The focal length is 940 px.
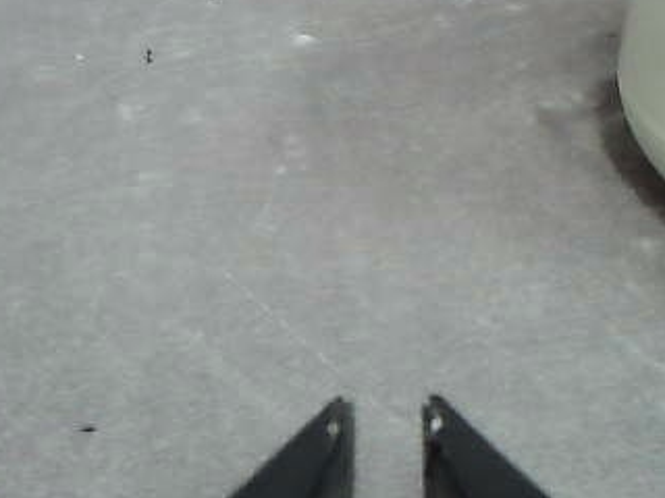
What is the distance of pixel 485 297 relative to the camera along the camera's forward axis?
1.019ft

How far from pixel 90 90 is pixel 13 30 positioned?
0.09 metres

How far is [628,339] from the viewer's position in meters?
0.29

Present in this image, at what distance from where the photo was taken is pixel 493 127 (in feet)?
1.32

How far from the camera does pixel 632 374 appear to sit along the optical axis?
0.917ft

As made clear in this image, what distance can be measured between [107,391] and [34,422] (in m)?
0.02

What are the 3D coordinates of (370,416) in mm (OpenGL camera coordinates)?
(11, -48, -270)

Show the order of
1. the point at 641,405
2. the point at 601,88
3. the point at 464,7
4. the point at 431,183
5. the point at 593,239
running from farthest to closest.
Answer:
the point at 464,7
the point at 601,88
the point at 431,183
the point at 593,239
the point at 641,405

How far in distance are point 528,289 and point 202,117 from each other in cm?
17.5

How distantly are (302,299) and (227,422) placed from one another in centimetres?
5.7

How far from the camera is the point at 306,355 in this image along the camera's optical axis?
11.46 inches

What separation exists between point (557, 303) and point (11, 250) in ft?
0.62

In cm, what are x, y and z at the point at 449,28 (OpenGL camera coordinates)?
(6.1, 11.6, -48.9)

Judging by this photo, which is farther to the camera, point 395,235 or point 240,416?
point 395,235

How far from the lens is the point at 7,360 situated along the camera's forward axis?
11.55 inches

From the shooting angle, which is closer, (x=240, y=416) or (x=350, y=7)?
(x=240, y=416)

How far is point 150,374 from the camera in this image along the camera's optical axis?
286 mm

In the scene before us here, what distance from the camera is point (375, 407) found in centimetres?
27.2

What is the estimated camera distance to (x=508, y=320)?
301 mm

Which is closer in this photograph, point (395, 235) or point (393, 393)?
point (393, 393)

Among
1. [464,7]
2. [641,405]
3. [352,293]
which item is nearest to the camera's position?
[641,405]

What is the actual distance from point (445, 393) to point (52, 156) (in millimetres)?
202

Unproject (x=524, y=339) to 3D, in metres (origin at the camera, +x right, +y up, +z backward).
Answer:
(0.060, -0.028, -0.293)
